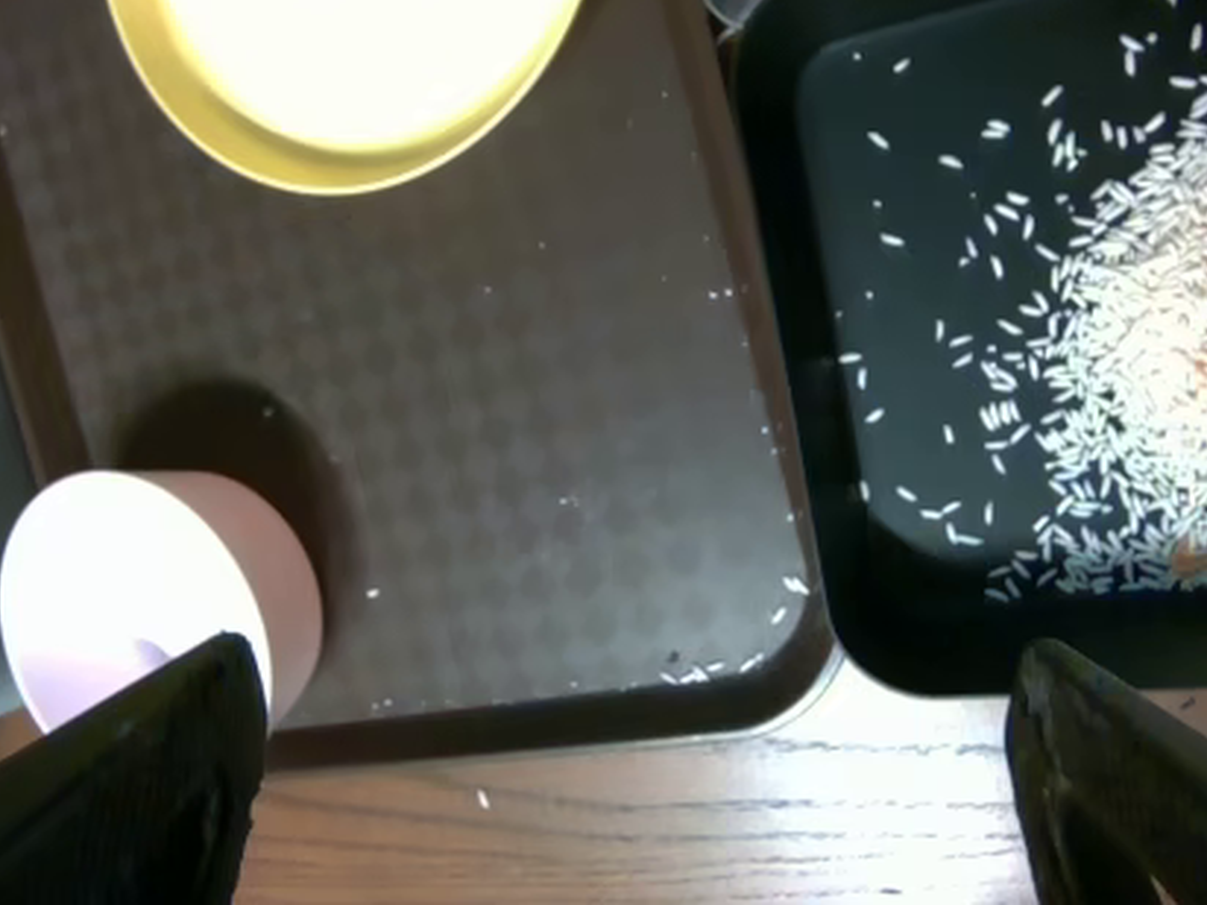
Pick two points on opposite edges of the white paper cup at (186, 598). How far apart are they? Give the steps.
True size ≈ 11.4 cm
Opposite edges: (1, 603), (317, 595)
Size in pixels = √((317 − 1)² + (603 − 595)²) = 316 px
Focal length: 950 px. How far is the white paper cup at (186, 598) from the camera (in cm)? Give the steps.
Distance from the camera = focal length × true size ÷ size in pixels = 950 × 11.4 ÷ 316 = 34.3 cm
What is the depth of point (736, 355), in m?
0.288
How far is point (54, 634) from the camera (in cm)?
34.7
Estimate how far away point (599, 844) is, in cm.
33.2
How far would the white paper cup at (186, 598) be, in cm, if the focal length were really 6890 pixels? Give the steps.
Distance from the camera = focal length × true size ÷ size in pixels = 6890 × 11.4 ÷ 316 = 248.6 cm
